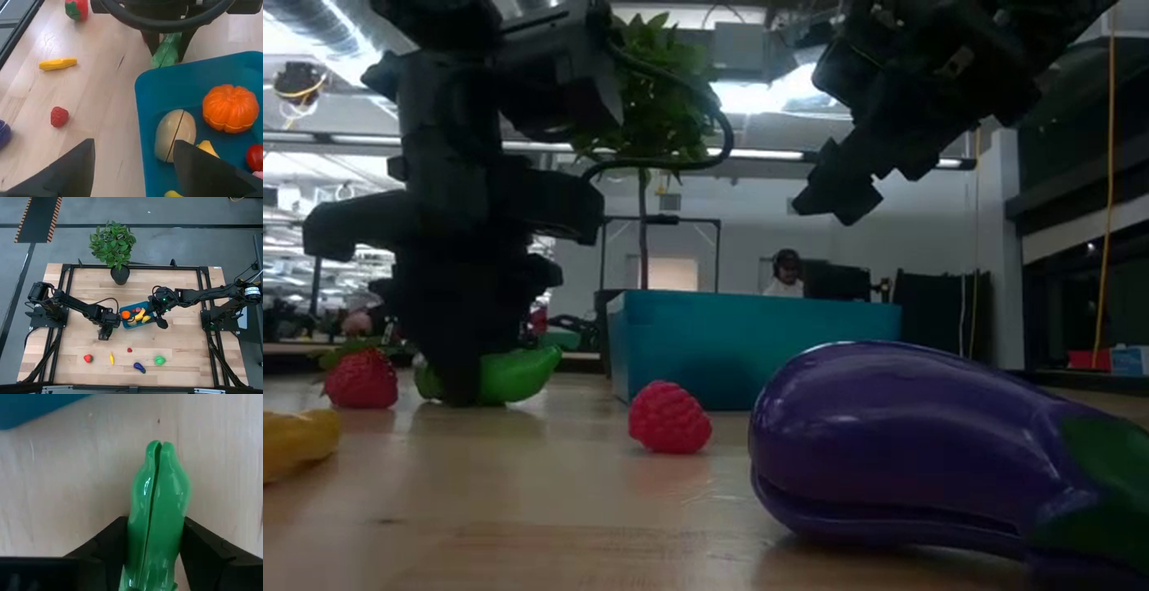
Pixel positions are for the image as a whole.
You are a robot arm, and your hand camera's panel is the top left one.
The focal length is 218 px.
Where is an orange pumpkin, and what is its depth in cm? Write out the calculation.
Location: (230, 106)
Edge pixels: (227, 132), (233, 86)
Span in the image = √((233 - 227)² + (132 - 86)²) = 46 px
Physical span ≈ 4.7 cm
Distance = focal length · physical span / span in the image = 218 · 4.7 / 46 = 22.3 cm
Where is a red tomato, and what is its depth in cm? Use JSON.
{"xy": [260, 158], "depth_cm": 19.9}
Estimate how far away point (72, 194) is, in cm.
6.9
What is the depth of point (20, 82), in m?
0.37
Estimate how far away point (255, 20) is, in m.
0.31
